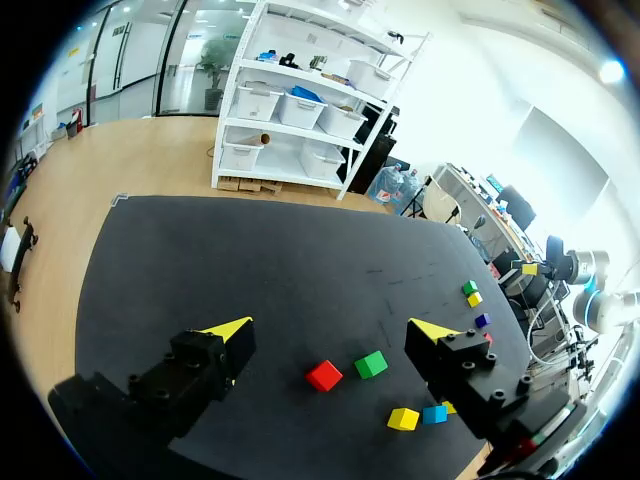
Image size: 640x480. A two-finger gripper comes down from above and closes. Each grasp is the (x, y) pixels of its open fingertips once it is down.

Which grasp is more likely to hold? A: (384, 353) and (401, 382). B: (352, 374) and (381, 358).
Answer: B

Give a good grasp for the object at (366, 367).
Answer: [[358, 350], [377, 380]]

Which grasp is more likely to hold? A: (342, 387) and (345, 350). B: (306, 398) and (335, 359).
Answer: B

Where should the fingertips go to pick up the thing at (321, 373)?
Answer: [[306, 362], [334, 391]]

